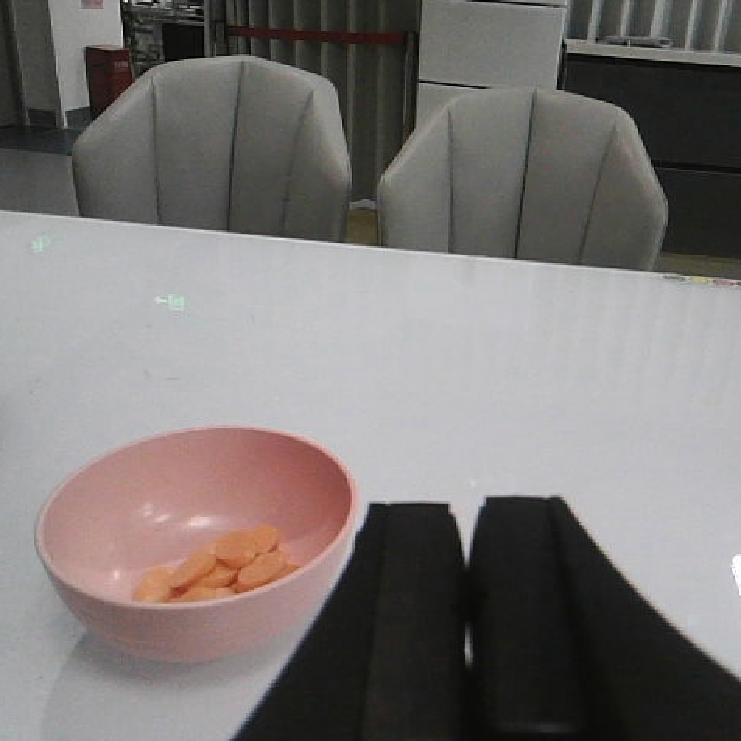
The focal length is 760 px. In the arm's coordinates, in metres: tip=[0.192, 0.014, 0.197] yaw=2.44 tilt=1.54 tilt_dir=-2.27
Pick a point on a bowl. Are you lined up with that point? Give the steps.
Bowl: pixel (153, 500)
Spot straight below the gripper: (468, 560)
Offset right in the picture: about -0.146 m
Offset up in the picture: about 0.224 m
Picture right, in the arm's axes = (cos(yaw), sin(yaw)) = (cos(2.44), sin(2.44)) = (-0.764, 0.645)
Picture up, in the arm's axes = (-sin(yaw), cos(yaw)) = (-0.645, -0.764)
Move = offset right * picture right + offset up * picture up = -0.146 * (-0.764, 0.645) + 0.224 * (-0.645, -0.764) = (-0.033, -0.265) m
Target = tip + move = (0.192, 0.014) + (-0.033, -0.265) = (0.159, -0.251) m
Length of the move = sqrt((-0.033)^2 + (-0.265)^2) = 0.267 m
Lined up (within 0.02 m)? 0.267 >= 0.02, so no
